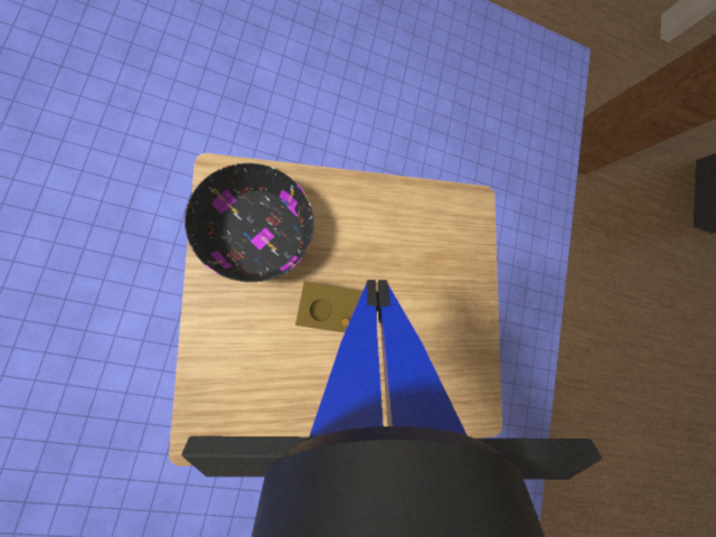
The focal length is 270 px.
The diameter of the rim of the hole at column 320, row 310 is 3 cm.
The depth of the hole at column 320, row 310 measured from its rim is 1 cm.
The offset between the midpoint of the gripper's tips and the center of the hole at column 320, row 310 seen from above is 3 cm.
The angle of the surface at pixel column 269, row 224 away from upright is 90 deg.
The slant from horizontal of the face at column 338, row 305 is 1 deg.
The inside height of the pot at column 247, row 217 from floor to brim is 5 cm.
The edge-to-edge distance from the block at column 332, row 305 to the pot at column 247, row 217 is 2 cm.
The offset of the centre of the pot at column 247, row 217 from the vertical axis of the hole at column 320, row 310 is 13 cm.
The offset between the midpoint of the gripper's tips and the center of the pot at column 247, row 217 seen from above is 13 cm.
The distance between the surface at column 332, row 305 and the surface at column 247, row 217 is 17 cm.
